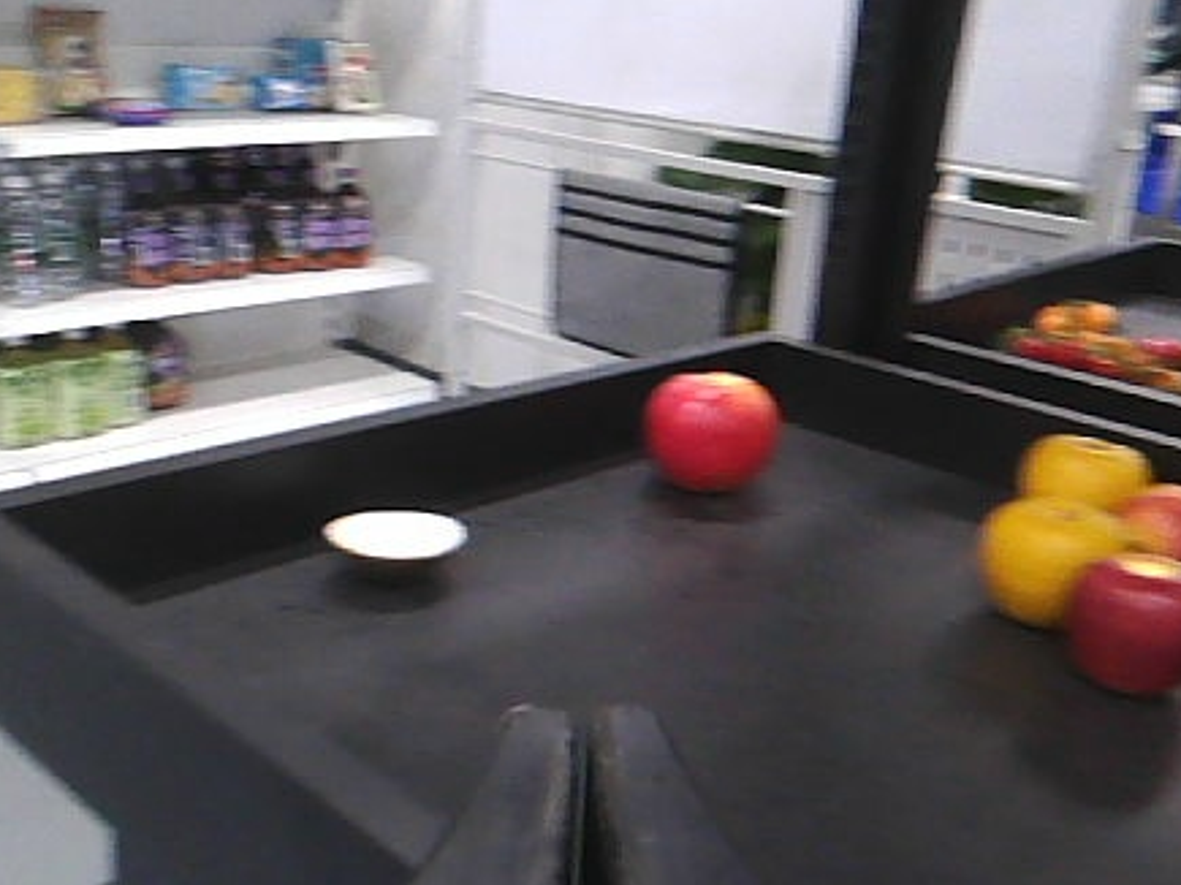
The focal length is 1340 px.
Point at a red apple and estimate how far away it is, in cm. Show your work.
Position in the image: (1144, 609)
Edges: (1126, 690), (1159, 558)
Span in pixels = √((1159 - 1126)² + (690 - 558)²) = 136 px
Physical span ≈ 7.5 cm
Distance from the camera = focal length · physical span / span in pixels = 1340 · 7.5 / 136 = 73.9 cm
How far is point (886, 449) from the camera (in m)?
1.100
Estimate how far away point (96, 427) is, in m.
2.838
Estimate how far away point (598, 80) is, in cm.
255.5
